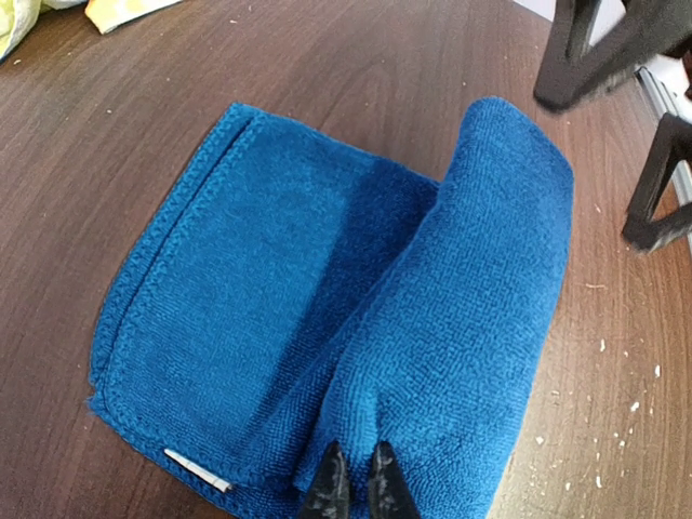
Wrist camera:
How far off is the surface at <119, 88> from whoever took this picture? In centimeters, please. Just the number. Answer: 16.0
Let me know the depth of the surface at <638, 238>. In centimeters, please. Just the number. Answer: 11.9
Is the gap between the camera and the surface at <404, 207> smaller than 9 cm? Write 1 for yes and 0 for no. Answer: 0
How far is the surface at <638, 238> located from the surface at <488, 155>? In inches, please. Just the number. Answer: 3.2
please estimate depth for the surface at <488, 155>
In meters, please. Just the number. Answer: 0.103
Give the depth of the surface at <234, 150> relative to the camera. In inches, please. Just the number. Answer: 5.7
